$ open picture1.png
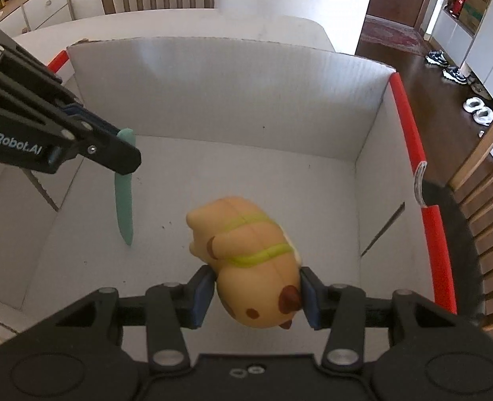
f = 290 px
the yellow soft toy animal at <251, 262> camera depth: 13 centimetres
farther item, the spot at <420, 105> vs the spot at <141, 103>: the spot at <420, 105>
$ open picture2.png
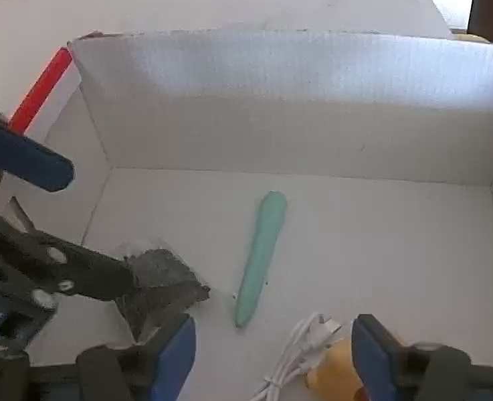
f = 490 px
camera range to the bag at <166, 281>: 27 centimetres
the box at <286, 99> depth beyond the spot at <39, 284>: 15 centimetres
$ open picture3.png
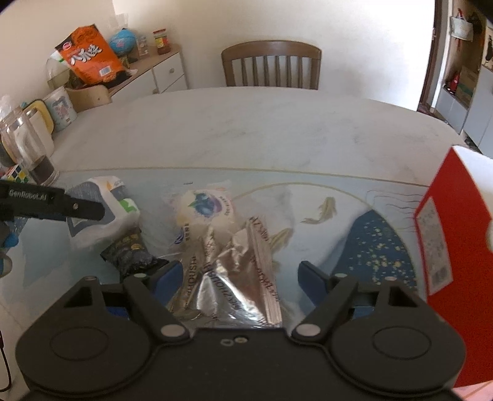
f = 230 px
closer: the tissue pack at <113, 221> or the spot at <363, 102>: the tissue pack at <113, 221>
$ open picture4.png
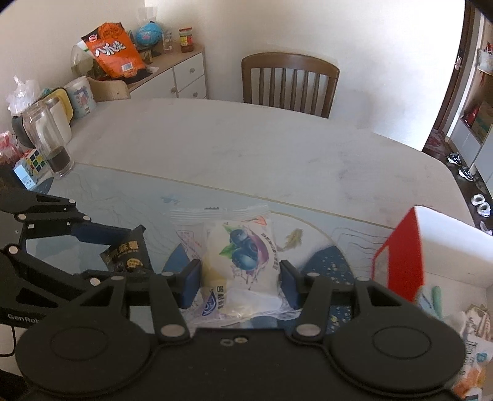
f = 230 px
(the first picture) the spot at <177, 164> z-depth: 27 centimetres
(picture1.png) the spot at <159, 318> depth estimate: 7 centimetres
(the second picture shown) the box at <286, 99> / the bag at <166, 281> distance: 13 centimetres
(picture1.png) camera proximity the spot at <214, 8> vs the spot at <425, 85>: the spot at <214, 8>
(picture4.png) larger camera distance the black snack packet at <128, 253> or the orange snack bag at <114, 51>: the orange snack bag
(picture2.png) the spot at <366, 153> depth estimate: 31 centimetres
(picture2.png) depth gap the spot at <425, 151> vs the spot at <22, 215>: 5 centimetres
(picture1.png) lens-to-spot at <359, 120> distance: 23 centimetres
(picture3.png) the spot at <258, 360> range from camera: 4 centimetres
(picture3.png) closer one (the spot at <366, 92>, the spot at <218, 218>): the spot at <218, 218>
